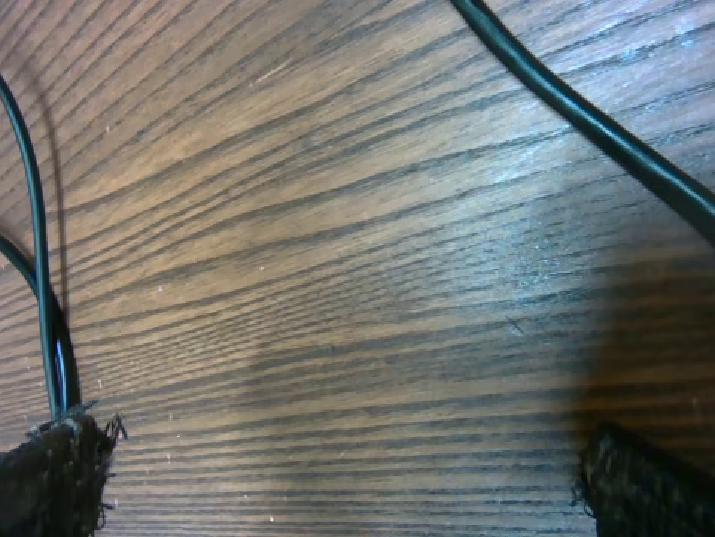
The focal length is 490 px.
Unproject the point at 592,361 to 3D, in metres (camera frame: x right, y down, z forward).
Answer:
(0.047, 0.019, 0.097)

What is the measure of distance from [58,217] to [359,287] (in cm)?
12.4

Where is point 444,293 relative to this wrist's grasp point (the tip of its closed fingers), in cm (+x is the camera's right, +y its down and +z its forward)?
(2.1, -2.9, 1.5)

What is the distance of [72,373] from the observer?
0.176 meters

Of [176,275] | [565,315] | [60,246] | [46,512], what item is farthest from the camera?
[60,246]

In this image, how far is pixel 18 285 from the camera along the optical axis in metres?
0.189

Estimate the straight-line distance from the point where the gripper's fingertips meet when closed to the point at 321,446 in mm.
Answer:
38

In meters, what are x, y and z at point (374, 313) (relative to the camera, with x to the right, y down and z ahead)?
(0.004, 0.011, 0.118)

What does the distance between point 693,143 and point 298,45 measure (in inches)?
3.54

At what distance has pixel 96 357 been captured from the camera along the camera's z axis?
0.558 feet

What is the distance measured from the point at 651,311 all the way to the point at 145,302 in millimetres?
140

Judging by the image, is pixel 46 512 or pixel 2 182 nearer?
pixel 46 512

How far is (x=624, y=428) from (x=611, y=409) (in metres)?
0.010

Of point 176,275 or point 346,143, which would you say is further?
point 176,275

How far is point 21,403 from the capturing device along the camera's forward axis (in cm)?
19.5

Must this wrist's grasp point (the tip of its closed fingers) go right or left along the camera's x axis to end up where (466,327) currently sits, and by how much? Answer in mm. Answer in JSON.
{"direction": "right", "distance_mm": 25}

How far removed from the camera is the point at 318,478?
0.130m

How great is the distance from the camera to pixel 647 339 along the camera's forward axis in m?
0.092

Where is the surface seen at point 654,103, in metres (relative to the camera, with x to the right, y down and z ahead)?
(0.055, -0.030, 0.088)

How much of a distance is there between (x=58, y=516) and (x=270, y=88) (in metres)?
0.104

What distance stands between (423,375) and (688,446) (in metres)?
0.053

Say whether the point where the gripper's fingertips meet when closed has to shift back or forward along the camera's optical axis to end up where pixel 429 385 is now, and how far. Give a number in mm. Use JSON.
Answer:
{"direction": "forward", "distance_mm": 18}

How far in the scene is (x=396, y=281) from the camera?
0.377 feet

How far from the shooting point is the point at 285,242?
0.129 m

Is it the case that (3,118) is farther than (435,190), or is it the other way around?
(3,118)

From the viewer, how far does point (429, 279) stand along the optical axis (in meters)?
0.111

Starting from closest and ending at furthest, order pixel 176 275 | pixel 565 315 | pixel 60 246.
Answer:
pixel 565 315
pixel 176 275
pixel 60 246
